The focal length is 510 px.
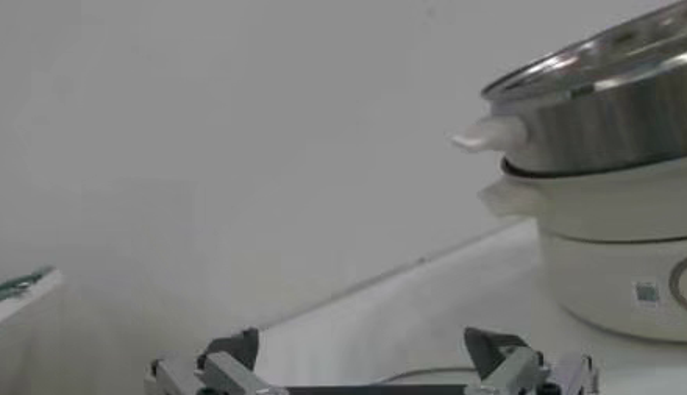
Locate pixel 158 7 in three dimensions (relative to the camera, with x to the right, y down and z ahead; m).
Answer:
(-0.244, -0.249, 0.676)

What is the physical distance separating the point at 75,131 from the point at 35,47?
11.8 centimetres

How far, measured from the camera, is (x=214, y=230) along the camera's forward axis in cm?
73.1

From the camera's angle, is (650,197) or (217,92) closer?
(650,197)

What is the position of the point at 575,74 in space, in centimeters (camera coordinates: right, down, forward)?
(15.7, -8.3, 35.3)

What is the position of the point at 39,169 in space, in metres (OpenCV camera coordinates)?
(-0.421, -0.039, 0.701)

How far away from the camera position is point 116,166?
70.7 centimetres

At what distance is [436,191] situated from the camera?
0.74m

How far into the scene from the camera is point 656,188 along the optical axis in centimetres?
34.0

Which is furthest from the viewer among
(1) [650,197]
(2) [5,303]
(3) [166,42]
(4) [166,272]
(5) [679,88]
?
(4) [166,272]

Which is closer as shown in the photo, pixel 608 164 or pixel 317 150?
pixel 608 164

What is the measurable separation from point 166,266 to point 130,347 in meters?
0.14

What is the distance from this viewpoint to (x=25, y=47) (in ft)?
2.21

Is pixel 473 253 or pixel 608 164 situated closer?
pixel 608 164

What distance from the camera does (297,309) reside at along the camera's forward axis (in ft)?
2.48

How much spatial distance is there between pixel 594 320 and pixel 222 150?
503 mm

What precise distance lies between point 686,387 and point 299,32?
0.57 m

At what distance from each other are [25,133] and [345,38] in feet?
1.49

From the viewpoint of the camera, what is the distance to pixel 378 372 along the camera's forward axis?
1.663ft

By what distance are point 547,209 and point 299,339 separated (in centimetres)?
37.0

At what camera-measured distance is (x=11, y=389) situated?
75.5 cm

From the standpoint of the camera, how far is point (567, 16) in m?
0.71

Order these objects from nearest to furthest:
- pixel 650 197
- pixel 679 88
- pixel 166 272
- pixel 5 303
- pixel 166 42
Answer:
pixel 679 88, pixel 650 197, pixel 5 303, pixel 166 42, pixel 166 272
